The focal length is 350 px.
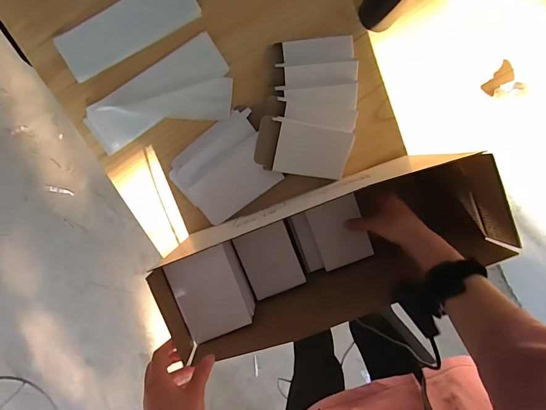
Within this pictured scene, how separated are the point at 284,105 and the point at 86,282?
1.025 metres

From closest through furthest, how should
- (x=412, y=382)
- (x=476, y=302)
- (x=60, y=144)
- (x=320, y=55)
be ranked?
(x=476, y=302) → (x=412, y=382) → (x=320, y=55) → (x=60, y=144)

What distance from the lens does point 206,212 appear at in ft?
2.086

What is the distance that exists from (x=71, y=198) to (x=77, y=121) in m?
0.644

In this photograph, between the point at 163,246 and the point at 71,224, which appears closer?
the point at 163,246

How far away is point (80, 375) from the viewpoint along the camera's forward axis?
1249 millimetres

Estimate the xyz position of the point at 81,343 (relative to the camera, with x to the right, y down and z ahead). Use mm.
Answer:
(-675, 490, 1225)

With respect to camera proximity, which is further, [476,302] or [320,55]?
[320,55]

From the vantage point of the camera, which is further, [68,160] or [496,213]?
[68,160]

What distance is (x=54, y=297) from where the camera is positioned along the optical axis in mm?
1205

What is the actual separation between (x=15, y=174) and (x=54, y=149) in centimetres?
15.5

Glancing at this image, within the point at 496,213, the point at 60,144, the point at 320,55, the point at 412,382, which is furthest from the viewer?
the point at 60,144

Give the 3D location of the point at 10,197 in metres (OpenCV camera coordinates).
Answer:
(-0.887, -0.026, 1.170)

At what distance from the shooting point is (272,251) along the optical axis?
56.3cm

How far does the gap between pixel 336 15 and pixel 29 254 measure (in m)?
1.202

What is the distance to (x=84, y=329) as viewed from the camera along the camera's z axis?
122.6 centimetres

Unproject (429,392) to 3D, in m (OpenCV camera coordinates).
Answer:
(0.231, 0.276, 0.511)

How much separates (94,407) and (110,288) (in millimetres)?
467

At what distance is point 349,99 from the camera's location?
0.596 m

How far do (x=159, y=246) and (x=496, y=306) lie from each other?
0.545 meters

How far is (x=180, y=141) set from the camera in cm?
64.9

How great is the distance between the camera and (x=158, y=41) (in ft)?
2.083

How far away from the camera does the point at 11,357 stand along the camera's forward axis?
4.104 feet
